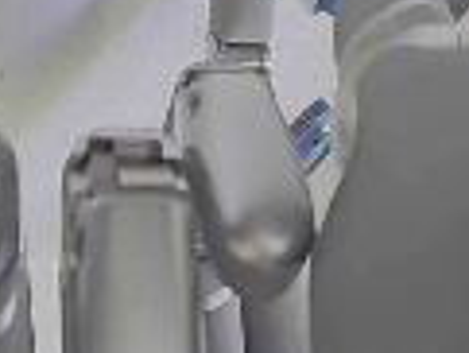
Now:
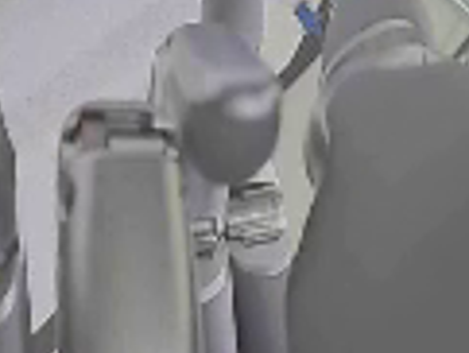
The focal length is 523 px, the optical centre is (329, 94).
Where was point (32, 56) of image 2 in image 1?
[110, 118]
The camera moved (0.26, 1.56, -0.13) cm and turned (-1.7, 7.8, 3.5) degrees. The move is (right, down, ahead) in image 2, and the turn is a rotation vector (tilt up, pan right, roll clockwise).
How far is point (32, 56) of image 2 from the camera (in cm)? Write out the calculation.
In image 1: (110, 118)
Lens distortion: too large to triangulate
Depth by eye ~ 14.5 cm
